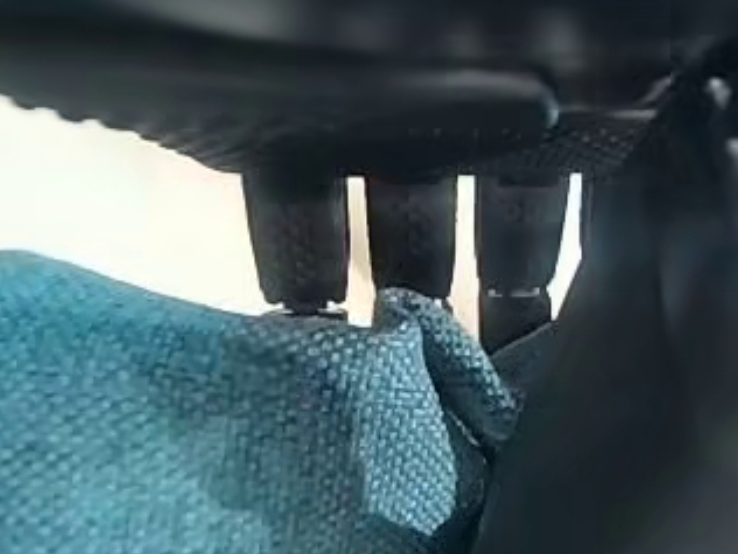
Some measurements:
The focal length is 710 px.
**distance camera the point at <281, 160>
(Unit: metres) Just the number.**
0.087

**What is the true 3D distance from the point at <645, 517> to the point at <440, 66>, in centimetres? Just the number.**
4.9

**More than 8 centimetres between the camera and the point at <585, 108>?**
No.

